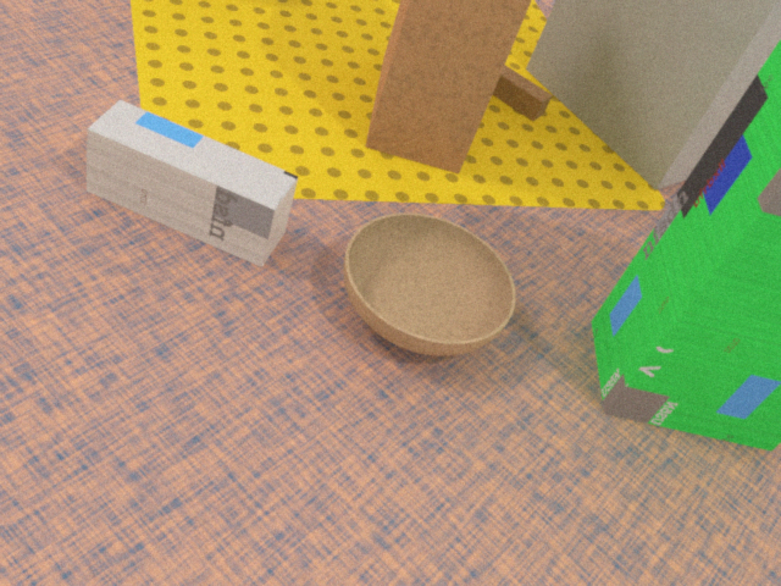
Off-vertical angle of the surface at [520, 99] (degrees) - 0°
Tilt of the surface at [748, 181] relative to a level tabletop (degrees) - 90°
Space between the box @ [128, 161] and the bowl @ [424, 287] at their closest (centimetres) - 3.8 centimeters
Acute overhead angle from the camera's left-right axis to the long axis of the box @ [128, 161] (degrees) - 18°
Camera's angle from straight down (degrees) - 46°
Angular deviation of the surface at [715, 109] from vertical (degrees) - 0°
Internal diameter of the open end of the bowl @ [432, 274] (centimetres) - 8.9 centimeters
